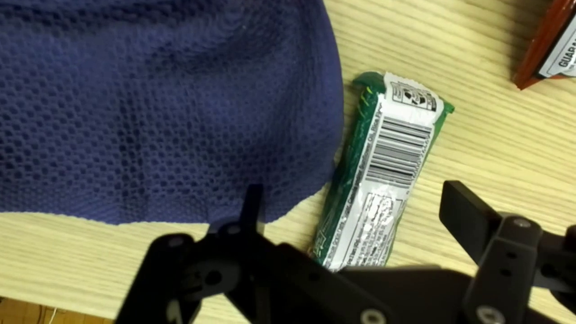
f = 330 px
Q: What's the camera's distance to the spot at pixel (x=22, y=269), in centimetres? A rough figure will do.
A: 19 centimetres
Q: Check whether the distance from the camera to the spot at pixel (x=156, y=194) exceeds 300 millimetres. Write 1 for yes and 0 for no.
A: 0
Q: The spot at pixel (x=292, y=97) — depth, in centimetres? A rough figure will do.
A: 16 centimetres
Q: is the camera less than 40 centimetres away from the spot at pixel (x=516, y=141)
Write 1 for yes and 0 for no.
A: 1
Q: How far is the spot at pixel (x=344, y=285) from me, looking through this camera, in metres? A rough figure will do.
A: 0.08 metres
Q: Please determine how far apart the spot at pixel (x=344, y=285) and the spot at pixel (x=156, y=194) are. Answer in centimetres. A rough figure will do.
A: 13 centimetres
